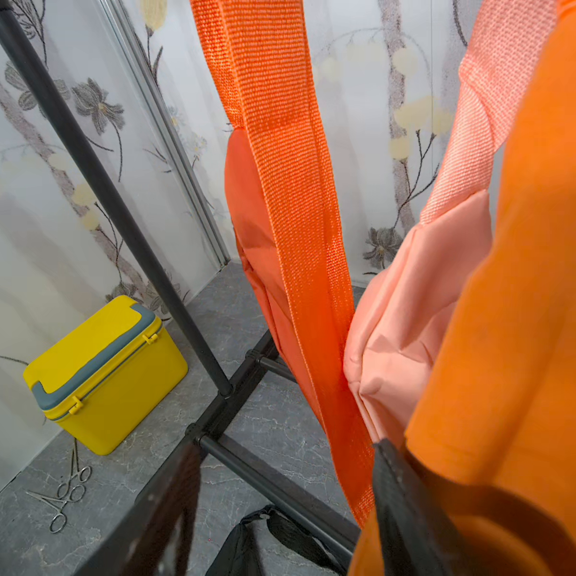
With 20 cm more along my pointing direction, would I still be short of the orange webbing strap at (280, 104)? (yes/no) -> no
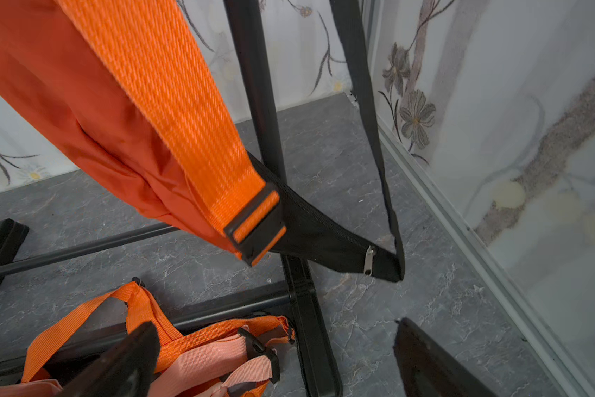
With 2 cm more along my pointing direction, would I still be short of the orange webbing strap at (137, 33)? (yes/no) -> yes
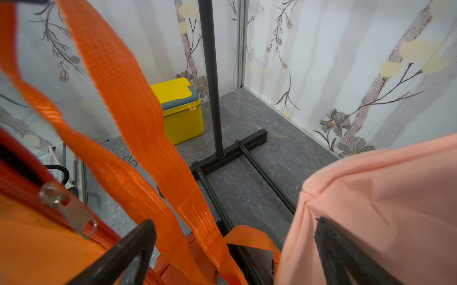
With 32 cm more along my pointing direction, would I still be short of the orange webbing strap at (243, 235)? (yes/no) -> no
